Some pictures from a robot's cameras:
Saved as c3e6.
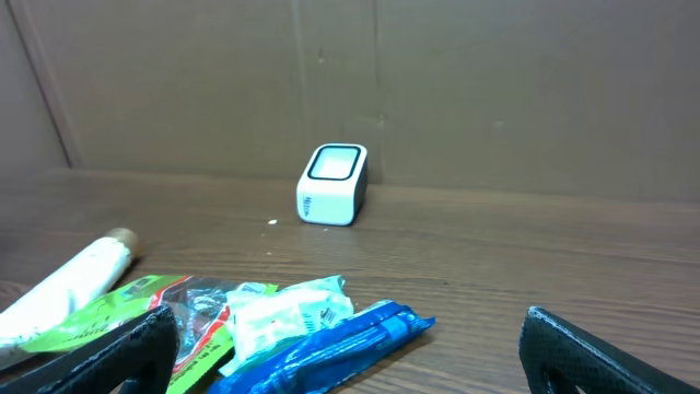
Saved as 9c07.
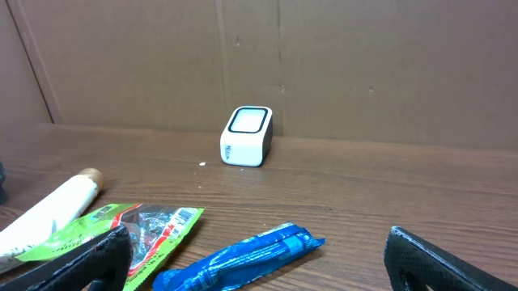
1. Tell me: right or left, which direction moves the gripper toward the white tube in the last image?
left
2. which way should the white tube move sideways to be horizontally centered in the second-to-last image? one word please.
right
